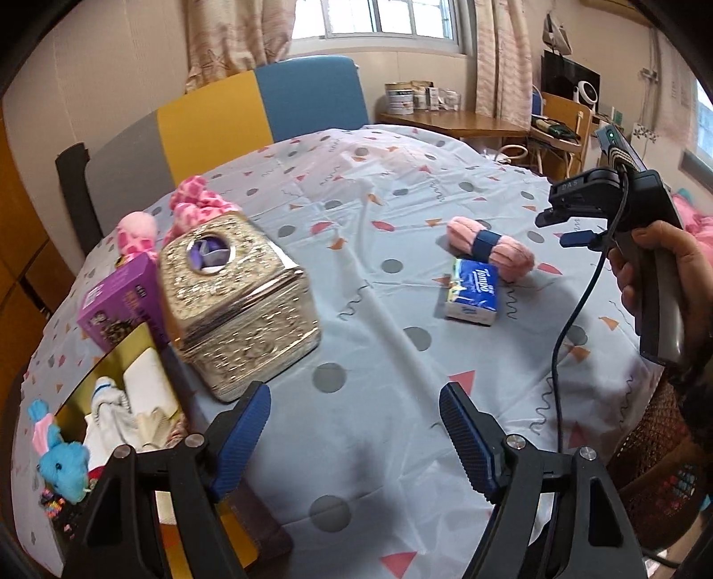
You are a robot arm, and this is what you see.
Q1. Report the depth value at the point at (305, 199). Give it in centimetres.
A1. 51.1cm.

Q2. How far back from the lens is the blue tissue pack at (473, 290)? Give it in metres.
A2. 0.265m.

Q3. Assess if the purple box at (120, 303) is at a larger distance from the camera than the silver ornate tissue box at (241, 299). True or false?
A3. True.

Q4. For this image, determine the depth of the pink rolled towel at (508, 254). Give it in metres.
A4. 0.292m.

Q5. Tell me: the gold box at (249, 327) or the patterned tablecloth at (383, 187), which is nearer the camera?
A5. The gold box.

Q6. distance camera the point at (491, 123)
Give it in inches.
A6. 37.0in.

